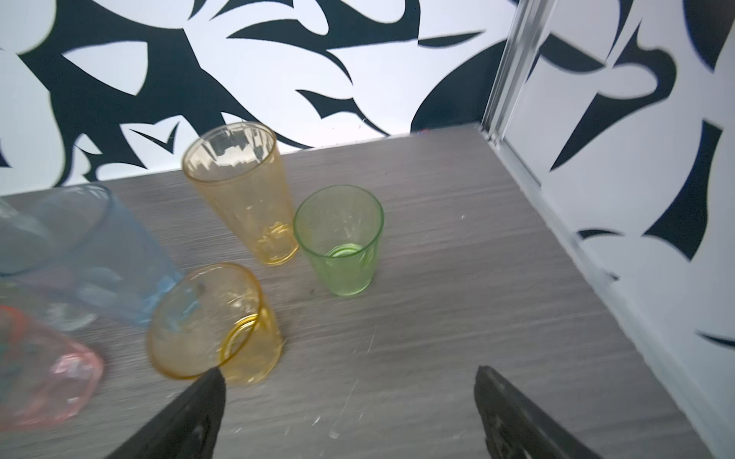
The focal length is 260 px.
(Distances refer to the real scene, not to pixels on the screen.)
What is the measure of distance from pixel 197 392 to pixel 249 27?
415 mm

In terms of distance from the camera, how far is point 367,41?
0.367m

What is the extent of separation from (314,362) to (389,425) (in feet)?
0.273

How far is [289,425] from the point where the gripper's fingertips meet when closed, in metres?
0.172

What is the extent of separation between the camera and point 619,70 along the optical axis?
28.3 cm

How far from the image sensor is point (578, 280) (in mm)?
271

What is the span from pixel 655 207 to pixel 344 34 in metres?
0.415

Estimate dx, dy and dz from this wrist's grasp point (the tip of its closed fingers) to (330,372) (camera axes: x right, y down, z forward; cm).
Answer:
(-2.1, 7.4, 14.6)

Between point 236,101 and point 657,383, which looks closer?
point 657,383

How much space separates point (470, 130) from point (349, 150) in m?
0.217

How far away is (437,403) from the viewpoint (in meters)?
0.218

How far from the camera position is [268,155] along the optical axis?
215 mm

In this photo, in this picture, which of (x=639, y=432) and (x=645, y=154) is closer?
(x=639, y=432)

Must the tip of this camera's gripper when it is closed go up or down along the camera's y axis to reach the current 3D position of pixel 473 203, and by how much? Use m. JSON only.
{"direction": "up", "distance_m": 0.086}

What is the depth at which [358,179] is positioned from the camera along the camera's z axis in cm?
39.5

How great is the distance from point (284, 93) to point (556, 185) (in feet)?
1.421

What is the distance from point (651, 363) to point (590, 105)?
0.274 meters

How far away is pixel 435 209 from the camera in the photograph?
348 mm

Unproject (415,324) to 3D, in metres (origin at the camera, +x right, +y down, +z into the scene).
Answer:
(0.062, 0.089, 0.259)

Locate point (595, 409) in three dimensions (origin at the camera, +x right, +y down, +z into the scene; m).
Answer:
(0.196, 0.135, 0.208)

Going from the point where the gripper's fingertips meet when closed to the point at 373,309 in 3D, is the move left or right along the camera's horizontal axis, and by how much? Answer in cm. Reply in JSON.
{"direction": "right", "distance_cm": 2.2}

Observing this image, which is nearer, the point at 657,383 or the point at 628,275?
the point at 657,383

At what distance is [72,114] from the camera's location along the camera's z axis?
39.8cm

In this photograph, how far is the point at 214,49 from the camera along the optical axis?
36.0 cm

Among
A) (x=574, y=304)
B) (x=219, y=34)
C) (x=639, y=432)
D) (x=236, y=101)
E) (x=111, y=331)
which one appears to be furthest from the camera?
(x=236, y=101)

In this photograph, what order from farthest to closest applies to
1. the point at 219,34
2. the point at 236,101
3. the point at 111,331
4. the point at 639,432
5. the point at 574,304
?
the point at 236,101 → the point at 219,34 → the point at 111,331 → the point at 574,304 → the point at 639,432

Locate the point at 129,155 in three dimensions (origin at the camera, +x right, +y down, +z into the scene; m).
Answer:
(-0.395, -0.126, 0.452)
